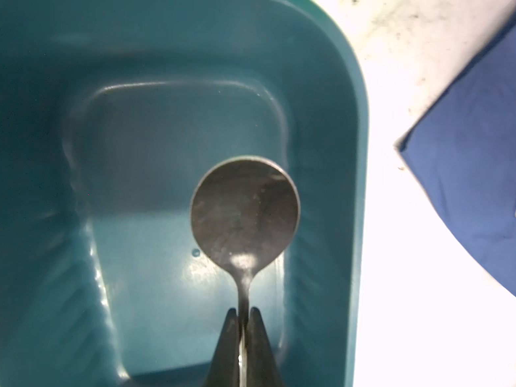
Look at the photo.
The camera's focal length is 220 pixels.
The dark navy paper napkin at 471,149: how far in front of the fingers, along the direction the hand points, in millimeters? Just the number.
112
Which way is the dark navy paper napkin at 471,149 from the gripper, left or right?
right
